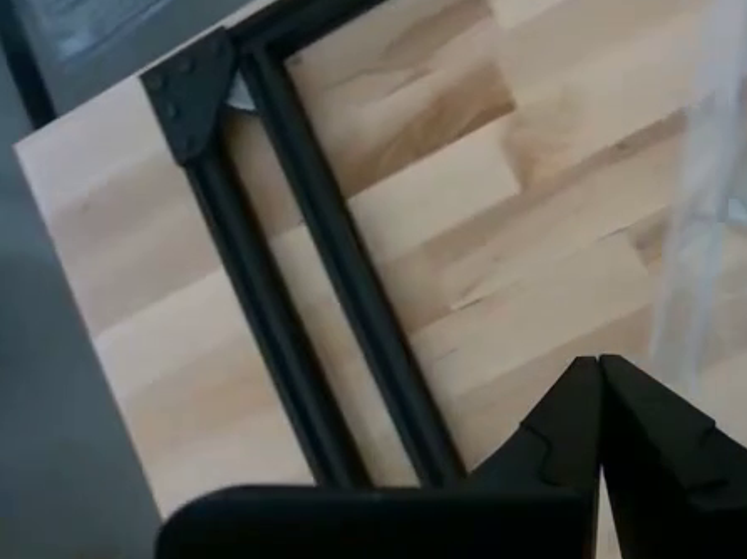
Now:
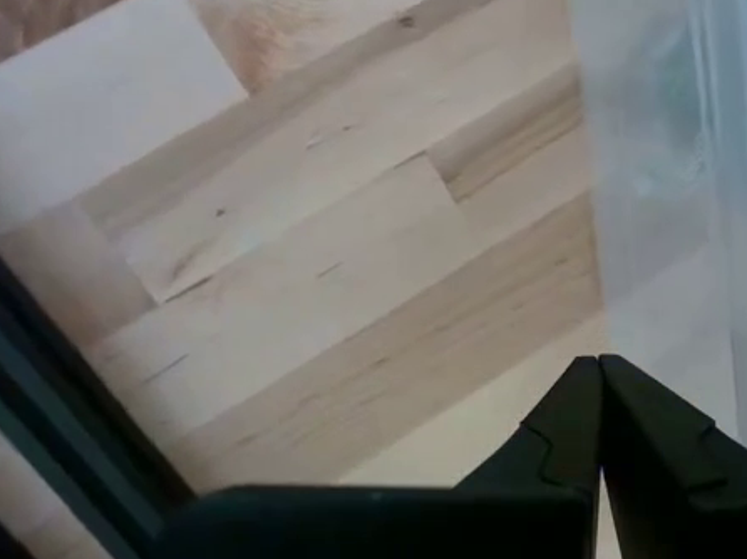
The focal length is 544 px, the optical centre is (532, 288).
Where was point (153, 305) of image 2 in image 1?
[450, 311]
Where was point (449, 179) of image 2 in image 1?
[640, 248]
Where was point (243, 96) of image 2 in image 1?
[518, 191]
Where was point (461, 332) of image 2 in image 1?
[637, 353]
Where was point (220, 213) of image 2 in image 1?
[495, 259]
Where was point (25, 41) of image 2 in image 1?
[414, 159]
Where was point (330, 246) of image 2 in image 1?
[557, 286]
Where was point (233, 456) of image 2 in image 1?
[479, 416]
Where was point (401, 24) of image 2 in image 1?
[617, 148]
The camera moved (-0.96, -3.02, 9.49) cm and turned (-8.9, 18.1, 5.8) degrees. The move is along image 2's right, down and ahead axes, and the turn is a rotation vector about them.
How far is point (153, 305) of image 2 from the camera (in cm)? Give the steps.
Same point in image 1: (450, 311)
Lens distortion: small
Without the rotation = (450, 311) rotated by (8.9, -18.1, -5.8) degrees = (256, 242)
Disparity in x = 256 - 153 = 103 px
Pixels from centre = 256 - 532 = -276 px
Depth = (focal length × move right - pixels from centre × move ahead) / disparity = (544 × (-0.96) - (-276) × 9.49) / 103 = (-522.24 - (-2619.24)) / 103 = 2097 / 103 = 20.4 cm
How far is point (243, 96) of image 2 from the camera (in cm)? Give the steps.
Same point in image 1: (518, 191)
Lens distortion: small
Without the rotation = (518, 191) rotated by (8.9, -18.1, -5.8) degrees = (318, 102)
Disparity in x = 318 - 243 = 75 px
Pixels from centre = 318 - 532 = -214 px
Depth = (focal length × move right - pixels from centre × move ahead) / disparity = (544 × (-0.96) - (-214) × 9.49) / 75 = (-522.24 - (-2030.86)) / 75 = 1508.62 / 75 = 20.1 cm
